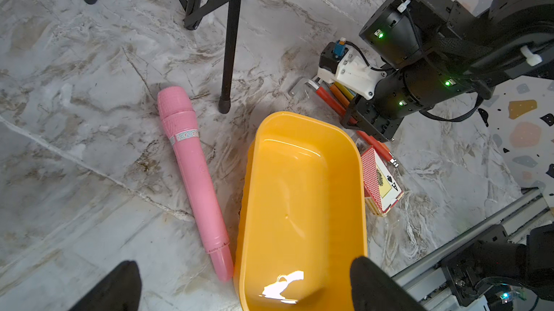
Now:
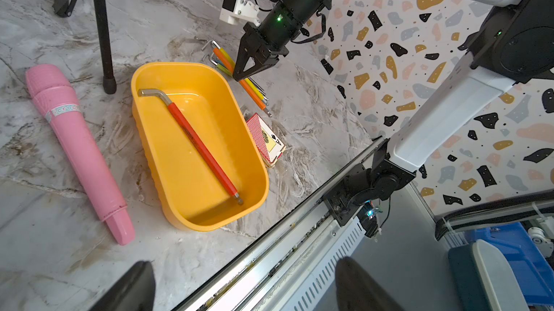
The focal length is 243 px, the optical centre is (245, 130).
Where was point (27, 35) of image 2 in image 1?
[160, 50]
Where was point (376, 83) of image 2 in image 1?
[547, 117]
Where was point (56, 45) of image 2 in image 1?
[182, 59]
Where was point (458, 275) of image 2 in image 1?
out of view
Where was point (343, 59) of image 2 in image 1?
hidden
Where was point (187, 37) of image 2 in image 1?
[302, 47]
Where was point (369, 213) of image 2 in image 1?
[504, 296]
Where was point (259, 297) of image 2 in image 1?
out of view
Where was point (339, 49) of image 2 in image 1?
hidden
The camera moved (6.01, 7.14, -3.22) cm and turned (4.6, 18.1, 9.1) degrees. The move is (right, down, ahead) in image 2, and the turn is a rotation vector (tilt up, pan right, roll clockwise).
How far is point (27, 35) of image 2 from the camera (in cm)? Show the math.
In image 1: (160, 50)
Lens distortion: small
Corrected for the turn = (160, 50) rotated by (-4.6, -18.1, -9.1) degrees = (50, 81)
Shift in y = 81 − 35 = 46 px
Pixels from centre = 81 − 130 = -49 px
Depth = (focal length × move down − pixels from centre × move ahead) ÷ shift = (243 × 7.14 − (-49) × (-3.22)) ÷ 46 = (1735.02 − 157.78) ÷ 46 = 1577.24 ÷ 46 = 34.3 cm
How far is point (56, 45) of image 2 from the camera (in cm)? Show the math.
In image 1: (182, 59)
Lens distortion: small
Corrected for the turn = (182, 59) rotated by (-4.6, -18.1, -9.1) degrees = (81, 89)
Shift in y = 89 − 45 = 44 px
Pixels from centre = 89 − 130 = -41 px
Depth = (focal length × move down − pixels from centre × move ahead) ÷ shift = (243 × 7.14 − (-41) × (-3.22)) ÷ 44 = (1735.02 − 132.02) ÷ 44 = 1603 ÷ 44 = 36.4 cm
